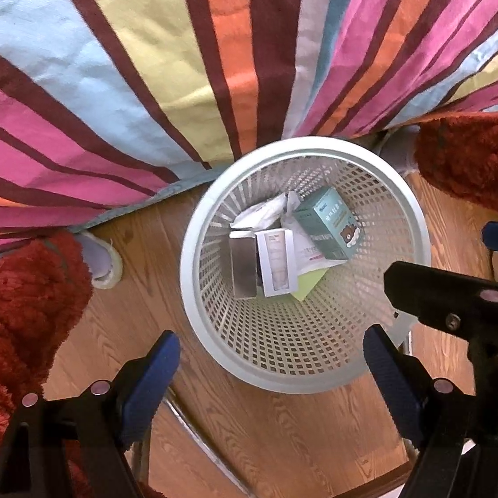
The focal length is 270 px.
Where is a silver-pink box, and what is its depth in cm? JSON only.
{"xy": [243, 271], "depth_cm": 35.6}
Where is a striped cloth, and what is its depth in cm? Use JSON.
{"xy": [138, 87], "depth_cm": 9.9}
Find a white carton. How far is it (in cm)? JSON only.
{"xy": [278, 264], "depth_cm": 35.3}
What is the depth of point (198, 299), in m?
0.24
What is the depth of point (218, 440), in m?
0.52
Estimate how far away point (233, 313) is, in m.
0.33
